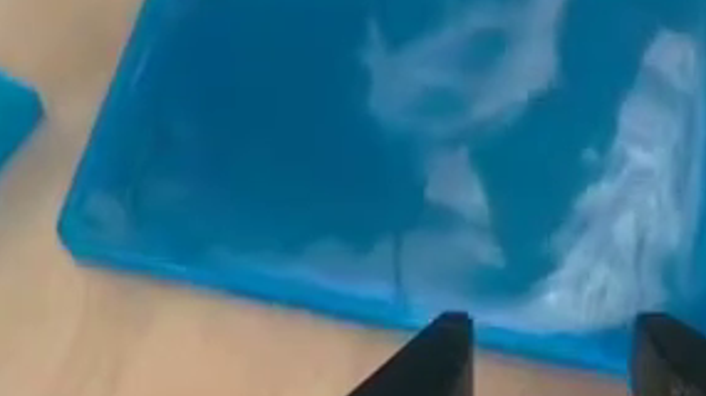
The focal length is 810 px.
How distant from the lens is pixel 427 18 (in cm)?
22.7

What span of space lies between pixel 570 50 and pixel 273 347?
0.385ft

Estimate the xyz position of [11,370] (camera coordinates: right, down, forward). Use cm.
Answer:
(-7.1, 3.7, 18.1)

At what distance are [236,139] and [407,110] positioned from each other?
4.5 cm

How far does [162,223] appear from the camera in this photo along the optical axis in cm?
19.6

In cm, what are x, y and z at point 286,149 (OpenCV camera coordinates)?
(-1.6, -1.2, 20.7)

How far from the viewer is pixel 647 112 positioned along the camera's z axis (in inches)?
8.71

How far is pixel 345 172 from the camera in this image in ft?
0.676

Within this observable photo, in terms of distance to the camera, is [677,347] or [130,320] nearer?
[677,347]

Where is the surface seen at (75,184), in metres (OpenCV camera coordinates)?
(-0.063, -0.003, 0.198)

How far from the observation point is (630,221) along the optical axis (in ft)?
0.680

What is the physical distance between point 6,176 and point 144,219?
0.033 m

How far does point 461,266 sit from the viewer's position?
0.198m

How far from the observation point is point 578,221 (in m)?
0.206

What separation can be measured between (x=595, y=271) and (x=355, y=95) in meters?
0.078

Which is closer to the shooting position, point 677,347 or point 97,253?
point 677,347

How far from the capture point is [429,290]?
19.5 centimetres

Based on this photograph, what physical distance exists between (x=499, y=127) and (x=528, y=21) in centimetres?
3.7

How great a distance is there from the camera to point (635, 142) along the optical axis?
0.217 metres

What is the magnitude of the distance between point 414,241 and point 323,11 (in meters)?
0.070
